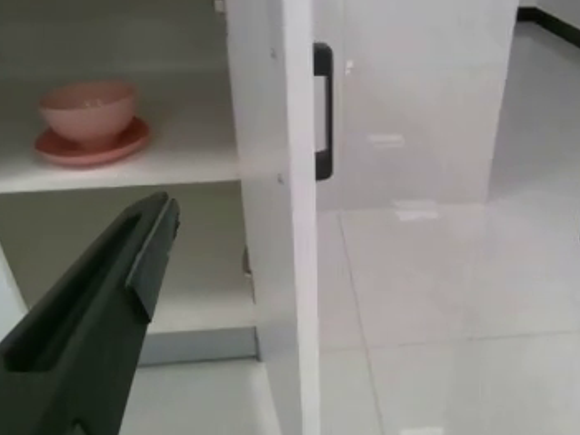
Q: The spot at pixel (223, 348) vs the spot at pixel (175, 156): is the first one farther from the camera?
[1] Yes [2] No
A: [1]
Q: What's the camera's distance to the spot at pixel (432, 377)?
[1] 1.788 m [2] 0.468 m [3] 0.915 m [4] 0.240 m
A: [3]
Q: What is the distance between the camera and the spot at pixel (30, 138)?
[1] 0.448 m [2] 0.884 m
A: [2]
Q: how far is the spot at pixel (175, 156) from the spot at pixel (473, 291) in real life
[1] 0.643 m [2] 0.125 m [3] 0.216 m [4] 0.372 m
A: [1]
Q: what is distance between the spot at pixel (432, 377) and the spot at pixel (364, 384)
[1] 0.117 m [2] 0.064 m [3] 0.216 m
A: [1]
Q: From the camera's point of view, is the spot at pixel (473, 291) or the spot at pixel (531, 379) farther away?
[1] the spot at pixel (531, 379) [2] the spot at pixel (473, 291)
A: [2]
Q: How far from the camera would you say the spot at pixel (364, 384) is?
[1] 0.918 m [2] 0.431 m
A: [1]
Q: I'd like to know the distance between the spot at pixel (531, 379) and the spot at pixel (30, 138).
[1] 0.905 m [2] 0.438 m
A: [1]
